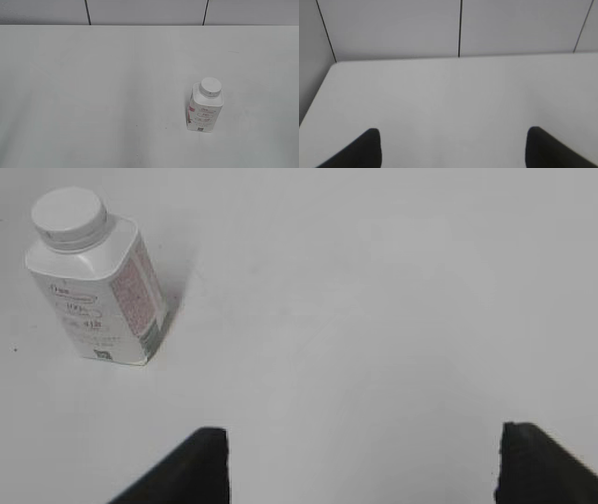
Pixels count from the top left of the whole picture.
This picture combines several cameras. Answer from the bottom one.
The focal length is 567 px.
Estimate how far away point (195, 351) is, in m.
0.425
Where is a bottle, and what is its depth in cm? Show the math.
Location: (102, 301)
Edge pixels: (47, 193), (151, 357)
Span in the image = √((151 − 47)² + (357 − 193)²) = 194 px
True span ≈ 12.7 cm
Depth = focal length × true span ÷ span in the image = 567 × 12.7 ÷ 194 = 37.1 cm
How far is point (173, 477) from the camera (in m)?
0.094
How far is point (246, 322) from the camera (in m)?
0.443
